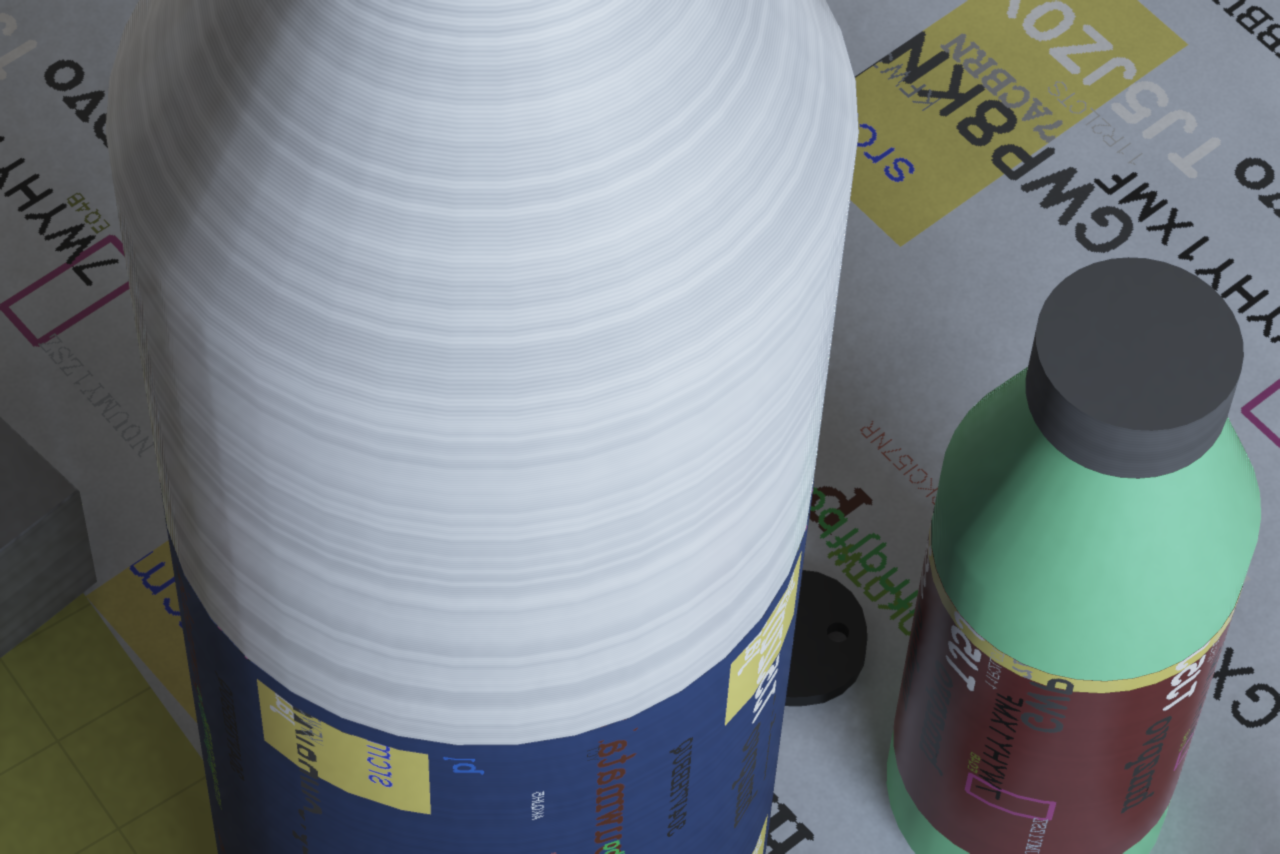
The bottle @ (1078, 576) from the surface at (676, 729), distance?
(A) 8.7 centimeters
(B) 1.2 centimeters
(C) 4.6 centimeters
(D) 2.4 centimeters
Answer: (A)
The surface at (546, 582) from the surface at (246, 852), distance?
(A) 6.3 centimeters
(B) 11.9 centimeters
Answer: (B)
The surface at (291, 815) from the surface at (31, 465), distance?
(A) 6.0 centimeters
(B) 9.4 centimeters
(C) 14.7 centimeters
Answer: (C)
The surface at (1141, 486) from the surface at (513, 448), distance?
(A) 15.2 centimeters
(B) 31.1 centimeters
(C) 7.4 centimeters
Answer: (A)
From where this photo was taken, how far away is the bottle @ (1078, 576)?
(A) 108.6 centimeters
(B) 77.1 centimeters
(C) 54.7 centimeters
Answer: (C)
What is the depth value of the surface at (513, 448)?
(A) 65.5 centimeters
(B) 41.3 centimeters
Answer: (B)
